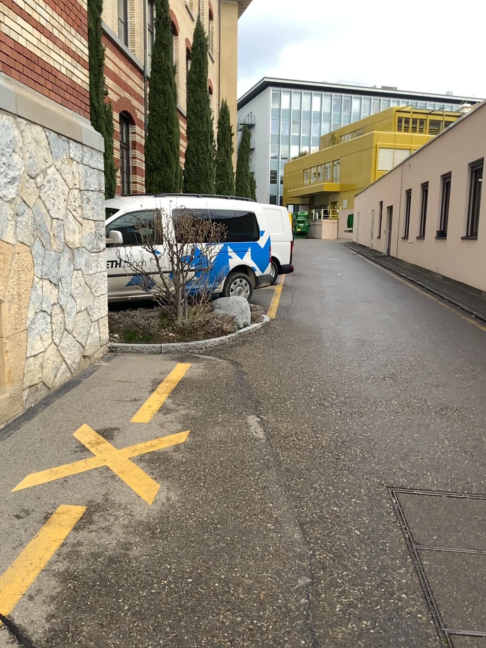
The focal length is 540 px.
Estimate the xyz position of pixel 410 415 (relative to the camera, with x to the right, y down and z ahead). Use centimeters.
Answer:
(135, 79, 431)

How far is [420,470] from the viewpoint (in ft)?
11.2

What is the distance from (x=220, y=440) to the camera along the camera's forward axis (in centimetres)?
374

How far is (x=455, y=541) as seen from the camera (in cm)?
267

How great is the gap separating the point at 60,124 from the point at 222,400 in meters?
2.72

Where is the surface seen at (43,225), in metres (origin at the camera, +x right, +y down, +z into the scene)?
(-1.62, -0.75, 4.38)

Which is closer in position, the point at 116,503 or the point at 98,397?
the point at 116,503

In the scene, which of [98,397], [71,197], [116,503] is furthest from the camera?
[71,197]

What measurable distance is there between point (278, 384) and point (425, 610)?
288cm

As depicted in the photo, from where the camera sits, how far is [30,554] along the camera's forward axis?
7.92 feet

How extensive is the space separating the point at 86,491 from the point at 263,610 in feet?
4.18

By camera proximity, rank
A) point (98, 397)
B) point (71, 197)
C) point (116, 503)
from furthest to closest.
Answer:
point (71, 197), point (98, 397), point (116, 503)

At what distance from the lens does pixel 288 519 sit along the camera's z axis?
2807 millimetres

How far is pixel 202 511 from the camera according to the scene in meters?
2.84

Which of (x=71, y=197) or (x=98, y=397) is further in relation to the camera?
(x=71, y=197)

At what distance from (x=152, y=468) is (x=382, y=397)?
2.27m

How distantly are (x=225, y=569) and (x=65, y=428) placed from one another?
1.92 meters

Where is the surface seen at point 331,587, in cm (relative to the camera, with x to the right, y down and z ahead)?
(39, 116, 231)

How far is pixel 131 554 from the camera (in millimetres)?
2457

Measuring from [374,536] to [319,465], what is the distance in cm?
79

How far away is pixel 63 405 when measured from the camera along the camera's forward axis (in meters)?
4.29

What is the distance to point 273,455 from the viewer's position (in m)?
3.56
